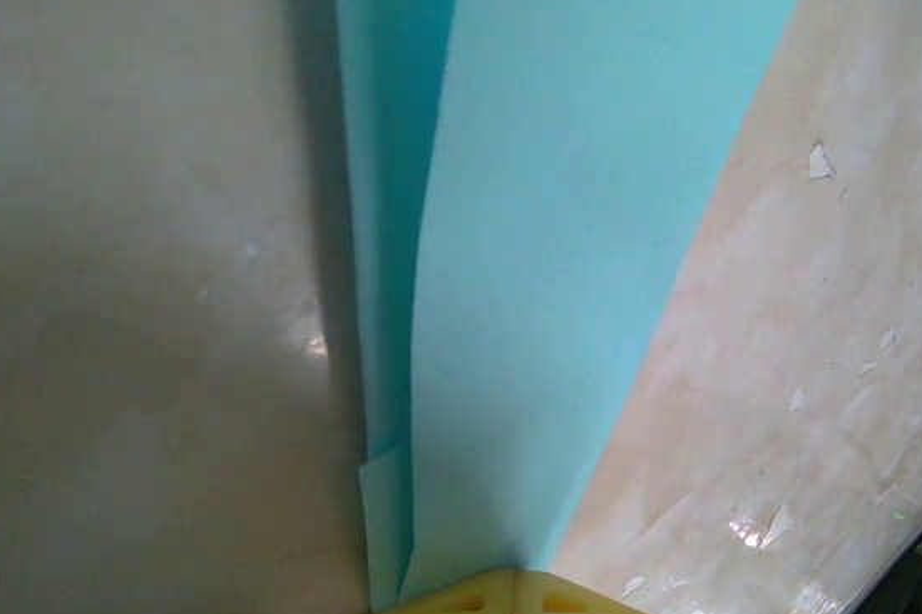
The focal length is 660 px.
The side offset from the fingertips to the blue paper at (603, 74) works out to 0.8cm to the right.
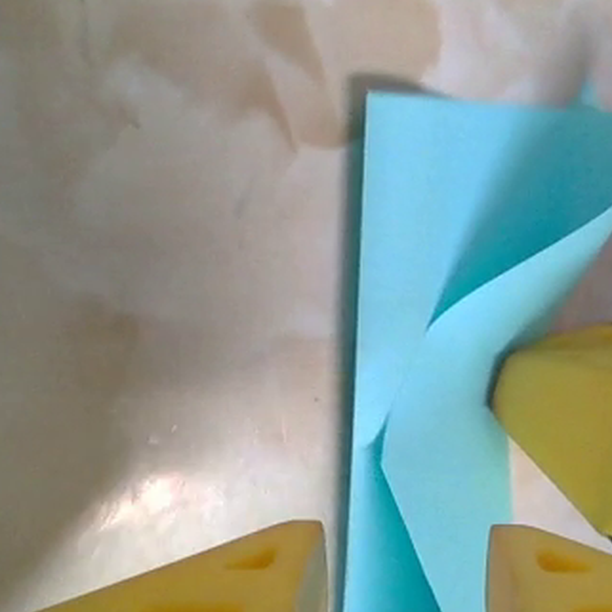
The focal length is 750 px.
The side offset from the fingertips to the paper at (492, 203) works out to 1.6cm to the right.
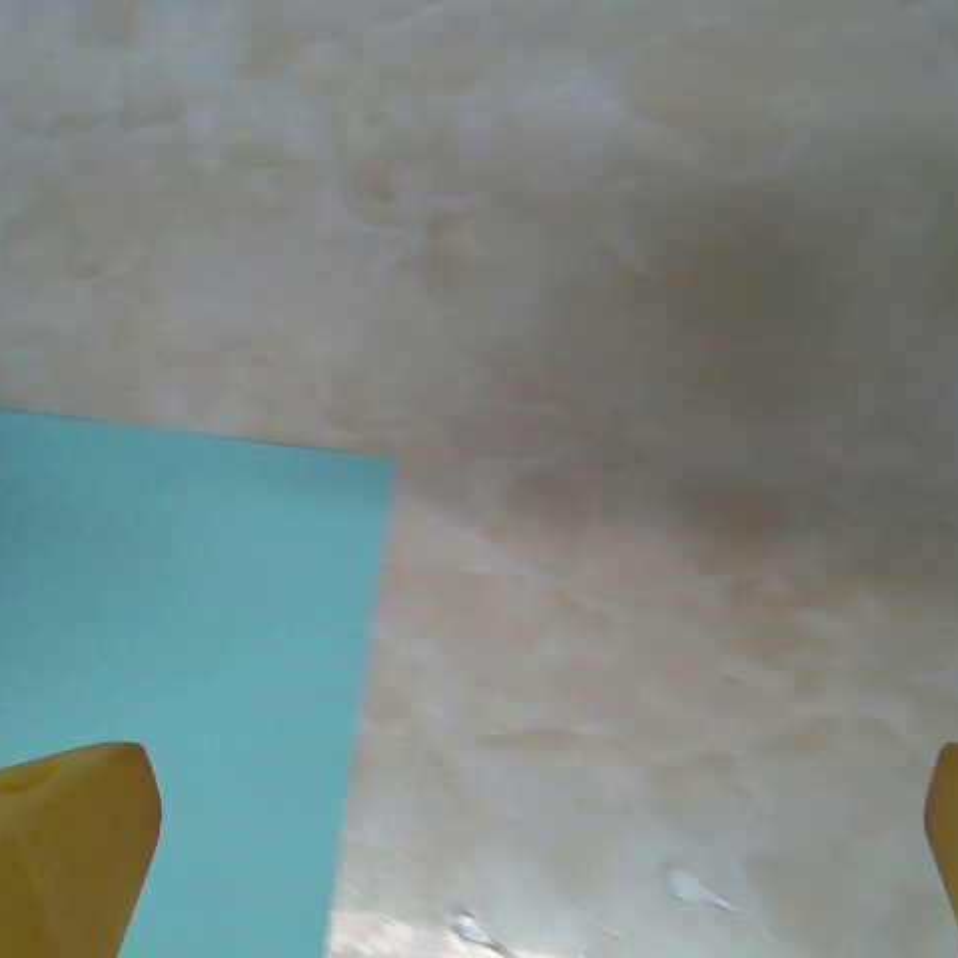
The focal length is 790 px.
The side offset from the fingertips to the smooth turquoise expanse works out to 9.8cm to the left.
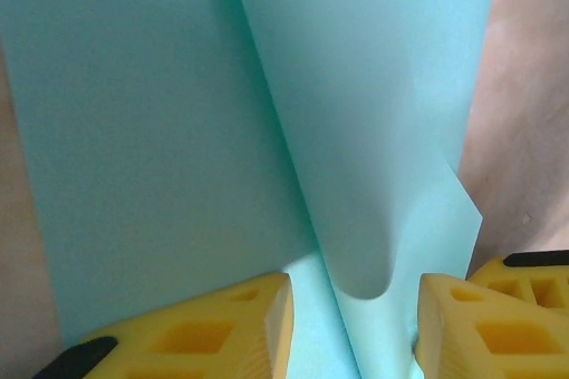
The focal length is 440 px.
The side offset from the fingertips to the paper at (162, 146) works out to 2.9cm to the left.
